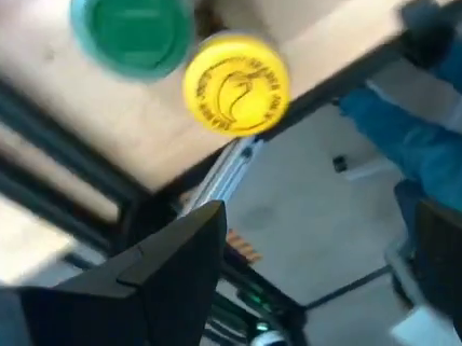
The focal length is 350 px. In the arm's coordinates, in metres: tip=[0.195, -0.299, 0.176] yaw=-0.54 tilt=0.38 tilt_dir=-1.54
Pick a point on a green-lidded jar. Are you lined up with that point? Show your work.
Green-lidded jar: pixel (132, 21)
Going straight down, the gripper lands at: (274, 107)
Error right in the image ≈ -0.054 m
Error up in the image ≈ 0.041 m
Image right, in the arm's axes = (cos(yaw), sin(yaw)) = (cos(-0.54), sin(-0.54)) = (0.858, -0.514)
Image up, in the arm's axes = (-sin(yaw), cos(yaw)) = (0.514, 0.858)
Move = error right × image right + error up × image up = -0.054 × (0.858, -0.514) + 0.041 × (0.514, 0.858) = (-0.025, 0.063) m
New position = tip + move = (0.195, -0.299) + (-0.025, 0.063) = (0.170, -0.236) m
Length of the move = √((-0.025)² + 0.063²) = 0.068 m
Lined up (within 0.02 m)? 0.068 ≥ 0.02, so no
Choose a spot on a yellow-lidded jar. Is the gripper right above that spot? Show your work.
Yellow-lidded jar: pixel (235, 83)
Going straight down, the gripper lands at: (274, 107)
Error right in the image ≈ -0.017 m
Error up in the image ≈ 0.012 m
Image right, in the arm's axes = (cos(yaw), sin(yaw)) = (cos(-0.54), sin(-0.54)) = (0.858, -0.514)
Image up, in the arm's axes = (-sin(yaw), cos(yaw)) = (0.514, 0.858)
Move = error right × image right + error up × image up = -0.017 × (0.858, -0.514) + 0.012 × (0.514, 0.858) = (-0.008, 0.019) m
New position = tip + move = (0.195, -0.299) + (-0.008, 0.019) = (0.187, -0.280) m
Length of the move = √((-0.008)² + 0.019²) = 0.021 m
Lined up (within 0.02 m)? 0.021 ≥ 0.02, so no
